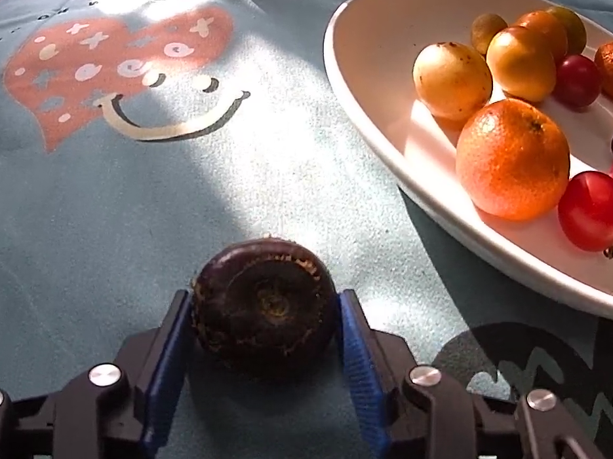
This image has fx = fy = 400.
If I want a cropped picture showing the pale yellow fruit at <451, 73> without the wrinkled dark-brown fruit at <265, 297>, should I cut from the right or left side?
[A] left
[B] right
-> [A] left
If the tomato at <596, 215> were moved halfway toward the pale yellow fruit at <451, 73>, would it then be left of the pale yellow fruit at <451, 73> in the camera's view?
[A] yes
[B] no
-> [B] no
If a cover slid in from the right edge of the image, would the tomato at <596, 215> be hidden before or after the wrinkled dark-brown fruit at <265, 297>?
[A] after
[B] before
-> [B] before
